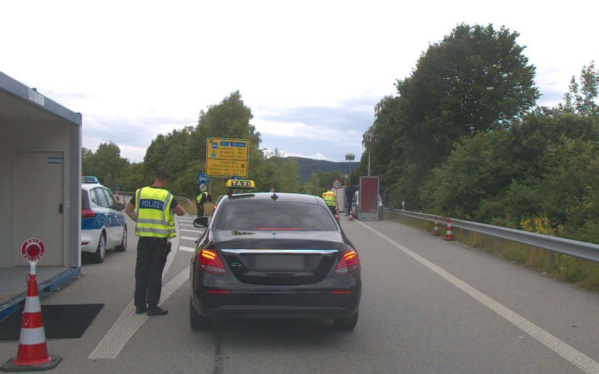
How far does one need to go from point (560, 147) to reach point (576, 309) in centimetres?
1563

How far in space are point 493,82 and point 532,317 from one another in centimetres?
3477

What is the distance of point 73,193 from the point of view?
466 inches

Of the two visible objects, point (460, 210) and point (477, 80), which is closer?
point (460, 210)

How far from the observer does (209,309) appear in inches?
244

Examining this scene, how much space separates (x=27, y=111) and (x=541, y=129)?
18.3m

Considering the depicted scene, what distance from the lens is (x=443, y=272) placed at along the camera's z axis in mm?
12937

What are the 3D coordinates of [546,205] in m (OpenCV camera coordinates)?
(7.38, 0.54, 19.45)

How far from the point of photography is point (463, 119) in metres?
42.6

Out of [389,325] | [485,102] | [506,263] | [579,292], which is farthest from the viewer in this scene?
[485,102]

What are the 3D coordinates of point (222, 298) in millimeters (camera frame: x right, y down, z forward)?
(-730, 1006, 6175)

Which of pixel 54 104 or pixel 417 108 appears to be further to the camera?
pixel 417 108

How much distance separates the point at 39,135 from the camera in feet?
38.7

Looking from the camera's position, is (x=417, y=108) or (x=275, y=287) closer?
(x=275, y=287)

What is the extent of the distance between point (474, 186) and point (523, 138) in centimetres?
237

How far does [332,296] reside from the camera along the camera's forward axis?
6.28 m

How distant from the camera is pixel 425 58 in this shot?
41.5m

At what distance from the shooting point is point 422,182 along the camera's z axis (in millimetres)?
43797

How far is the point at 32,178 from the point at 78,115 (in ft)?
4.67

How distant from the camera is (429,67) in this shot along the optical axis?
136 ft

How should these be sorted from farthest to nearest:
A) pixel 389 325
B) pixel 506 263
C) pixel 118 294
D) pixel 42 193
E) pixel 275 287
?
pixel 506 263
pixel 42 193
pixel 118 294
pixel 389 325
pixel 275 287

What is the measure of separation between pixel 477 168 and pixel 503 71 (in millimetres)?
19623

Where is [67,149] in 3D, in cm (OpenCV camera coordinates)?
(-419, -64, 1187)
